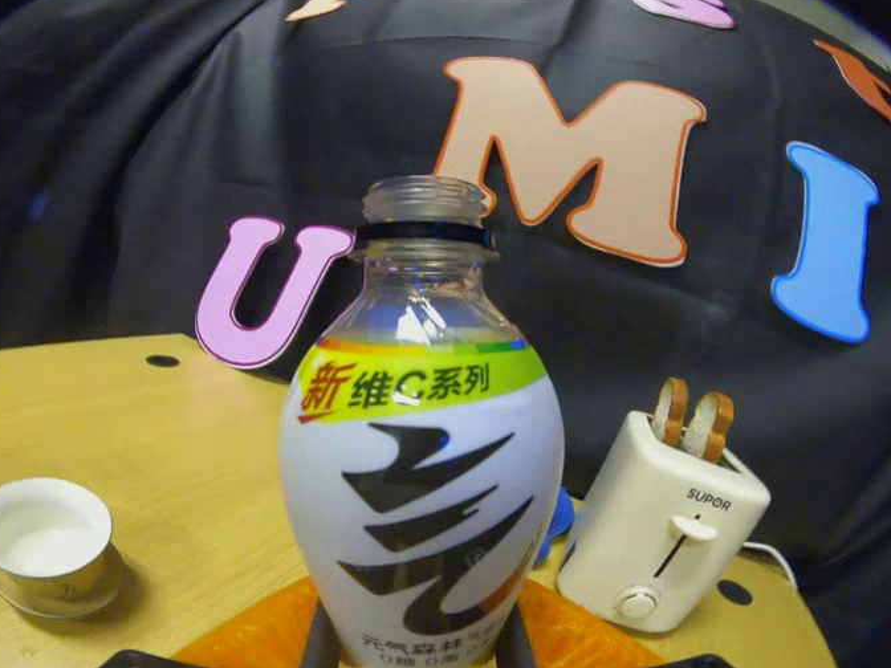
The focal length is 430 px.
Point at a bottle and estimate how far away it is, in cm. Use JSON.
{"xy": [422, 412], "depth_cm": 7.0}
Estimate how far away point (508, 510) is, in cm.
7.4
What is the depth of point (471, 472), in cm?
7.0
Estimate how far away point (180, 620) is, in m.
0.203
